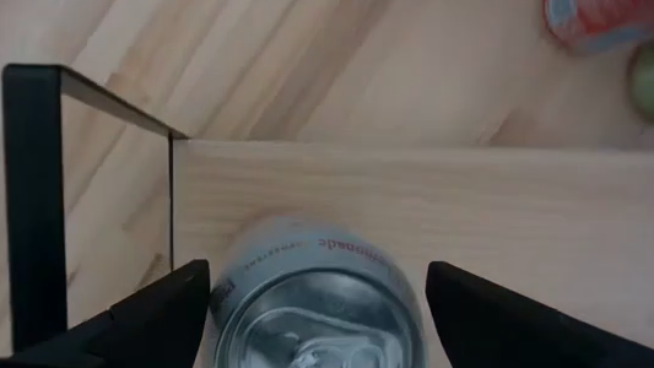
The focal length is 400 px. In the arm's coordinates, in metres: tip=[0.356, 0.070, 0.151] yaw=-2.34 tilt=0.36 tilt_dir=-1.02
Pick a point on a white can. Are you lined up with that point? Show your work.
White can: at (313, 348)
Where the gripper would land: (322, 281)
Gap right in the image ≈ -0.004 m
Gap up in the image ≈ -0.015 m
Image right, in the arm's axes = (cos(yaw), sin(yaw)) = (cos(-2.34), sin(-2.34)) = (-0.696, -0.718)
Image up, in the arm's axes = (-sin(yaw), cos(yaw)) = (0.718, -0.696)
Move = gap right × image right + gap up × image up = -0.004 × (-0.696, -0.718) + (-0.015) × (0.718, -0.696) = (-0.008, 0.013) m
New position = tip + move = (0.356, 0.070) + (-0.008, 0.013) = (0.348, 0.083) m
Distance to move = √((-0.008)² + 0.013²) = 0.015 m
Lined up (within 0.02 m)? 0.015 < 0.02, so yes
